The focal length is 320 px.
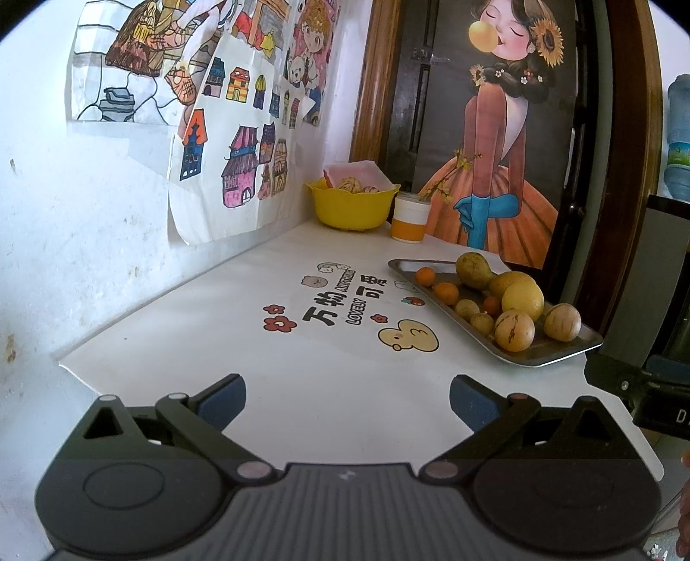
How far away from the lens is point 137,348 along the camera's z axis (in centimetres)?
20.8

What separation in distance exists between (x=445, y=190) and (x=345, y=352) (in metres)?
0.90

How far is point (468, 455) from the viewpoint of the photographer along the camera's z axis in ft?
0.20

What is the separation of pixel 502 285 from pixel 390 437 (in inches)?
11.84

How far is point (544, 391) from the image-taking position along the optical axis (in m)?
0.24

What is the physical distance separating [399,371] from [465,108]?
39.26 inches

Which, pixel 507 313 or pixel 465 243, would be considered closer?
pixel 507 313

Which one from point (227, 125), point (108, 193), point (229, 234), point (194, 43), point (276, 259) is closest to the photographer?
point (108, 193)

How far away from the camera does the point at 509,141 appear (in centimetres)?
91.1

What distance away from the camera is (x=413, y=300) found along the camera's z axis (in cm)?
39.5

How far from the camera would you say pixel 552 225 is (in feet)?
3.36

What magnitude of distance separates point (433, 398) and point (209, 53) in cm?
40.1

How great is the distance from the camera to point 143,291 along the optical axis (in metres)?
0.27

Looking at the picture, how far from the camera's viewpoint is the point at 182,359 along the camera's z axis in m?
0.21

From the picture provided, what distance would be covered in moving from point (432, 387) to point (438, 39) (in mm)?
1115

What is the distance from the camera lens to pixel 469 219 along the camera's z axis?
3.388 feet

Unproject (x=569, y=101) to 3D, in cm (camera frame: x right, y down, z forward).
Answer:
(84.7, -74.9, 82.1)

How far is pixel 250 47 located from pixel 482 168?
88.5 centimetres

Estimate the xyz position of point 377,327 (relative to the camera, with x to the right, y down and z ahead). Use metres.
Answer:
(0.030, 0.029, 0.315)

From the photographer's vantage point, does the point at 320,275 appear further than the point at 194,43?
Yes

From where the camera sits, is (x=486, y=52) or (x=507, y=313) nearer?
(x=507, y=313)

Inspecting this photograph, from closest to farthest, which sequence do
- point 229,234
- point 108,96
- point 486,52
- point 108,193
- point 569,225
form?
point 108,96 < point 108,193 < point 229,234 < point 486,52 < point 569,225

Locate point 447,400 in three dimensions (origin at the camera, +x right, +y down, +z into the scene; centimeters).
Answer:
(7.5, 7.7, 22.3)
